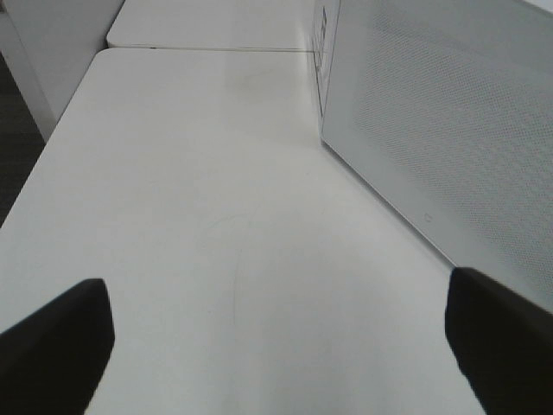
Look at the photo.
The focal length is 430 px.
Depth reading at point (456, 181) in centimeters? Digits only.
37.5
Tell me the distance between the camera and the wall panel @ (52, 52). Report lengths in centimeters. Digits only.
54.4
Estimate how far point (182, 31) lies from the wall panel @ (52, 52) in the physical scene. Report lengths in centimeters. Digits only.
24.3
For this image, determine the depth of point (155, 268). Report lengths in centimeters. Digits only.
41.3
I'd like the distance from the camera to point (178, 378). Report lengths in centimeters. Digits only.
34.4
